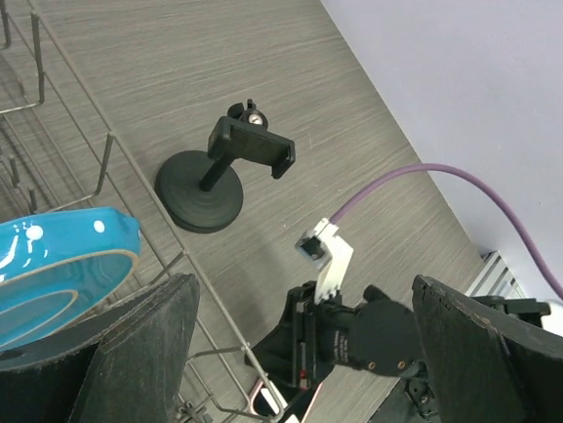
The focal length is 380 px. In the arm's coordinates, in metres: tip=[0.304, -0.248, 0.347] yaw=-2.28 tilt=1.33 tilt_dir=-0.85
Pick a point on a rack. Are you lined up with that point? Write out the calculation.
Rack: at (42, 181)
Where the gripper would land if lowered vertically: (149, 357)
Error right in the picture ≈ -0.137 m
Error up in the picture ≈ 0.172 m
Picture right, in the arm's axes = (cos(yaw), sin(yaw)) = (cos(-2.28), sin(-2.28)) = (-0.651, -0.759)
Picture up, in the arm's axes = (-sin(yaw), cos(yaw)) = (0.759, -0.651)
Move = error right · picture right + error up · picture up = -0.137 · (-0.651, -0.759) + 0.172 · (0.759, -0.651) = (0.220, -0.008) m
Goal = tip + move = (0.304, -0.248) + (0.220, -0.008) = (0.524, -0.256) m
Length of the move = √(0.220² + (-0.008)²) = 0.220 m
Lined up (within 0.02 m)? 0.220 ≥ 0.02, so no
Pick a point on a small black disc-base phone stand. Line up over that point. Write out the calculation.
Small black disc-base phone stand: at (198, 188)
Where the gripper would land if lowered vertically: (149, 357)
Error right in the picture ≈ 0.022 m
Error up in the picture ≈ 0.202 m
Picture right, in the arm's axes = (cos(yaw), sin(yaw)) = (cos(-2.28), sin(-2.28)) = (-0.651, -0.759)
Picture up, in the arm's axes = (-sin(yaw), cos(yaw)) = (0.759, -0.651)
Move = error right · picture right + error up · picture up = 0.022 · (-0.651, -0.759) + 0.202 · (0.759, -0.651) = (0.139, -0.148) m
Goal = tip + move = (0.304, -0.248) + (0.139, -0.148) = (0.443, -0.396) m
Length of the move = √(0.139² + (-0.148)²) = 0.203 m
Lined up to begin with (within 0.02 m)? 0.203 ≥ 0.02, so no
